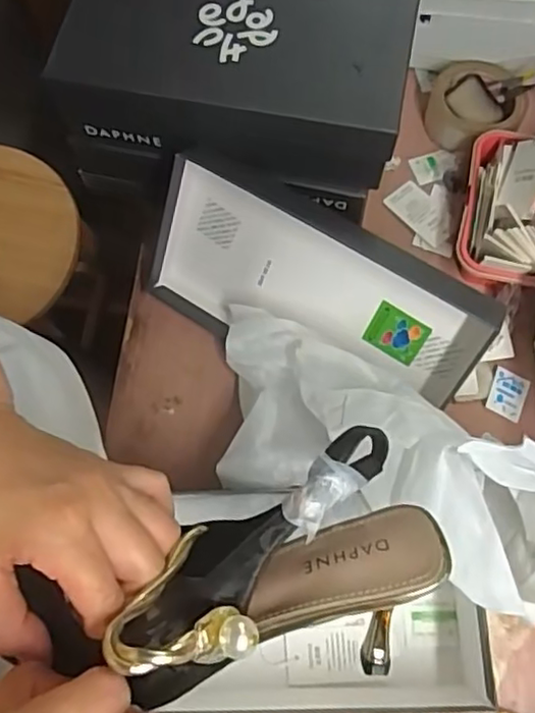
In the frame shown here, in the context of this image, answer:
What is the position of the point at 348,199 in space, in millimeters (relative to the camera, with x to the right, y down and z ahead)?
(75, -151, 589)

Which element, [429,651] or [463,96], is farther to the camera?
[463,96]

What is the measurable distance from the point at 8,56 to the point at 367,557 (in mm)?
1895

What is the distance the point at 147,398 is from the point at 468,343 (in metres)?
0.305

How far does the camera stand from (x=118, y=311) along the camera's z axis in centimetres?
133.2

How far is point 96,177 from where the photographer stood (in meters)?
0.669

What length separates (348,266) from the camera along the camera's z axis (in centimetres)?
55.5

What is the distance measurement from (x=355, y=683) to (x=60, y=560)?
382mm

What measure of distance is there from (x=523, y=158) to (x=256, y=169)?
261 mm

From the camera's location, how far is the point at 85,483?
275 mm

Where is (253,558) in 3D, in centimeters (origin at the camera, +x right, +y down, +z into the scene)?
(-0.6, 8.2, 27.5)

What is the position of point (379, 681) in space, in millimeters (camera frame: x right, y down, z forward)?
(92, 265, 558)

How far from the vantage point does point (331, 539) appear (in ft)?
0.993

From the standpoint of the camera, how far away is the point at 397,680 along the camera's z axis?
21.83 inches

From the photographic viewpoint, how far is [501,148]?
25.13 inches

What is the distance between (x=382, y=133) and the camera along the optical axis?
50.0 cm

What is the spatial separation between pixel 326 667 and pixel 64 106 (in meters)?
0.533

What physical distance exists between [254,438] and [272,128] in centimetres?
26.0

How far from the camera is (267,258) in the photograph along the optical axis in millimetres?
594
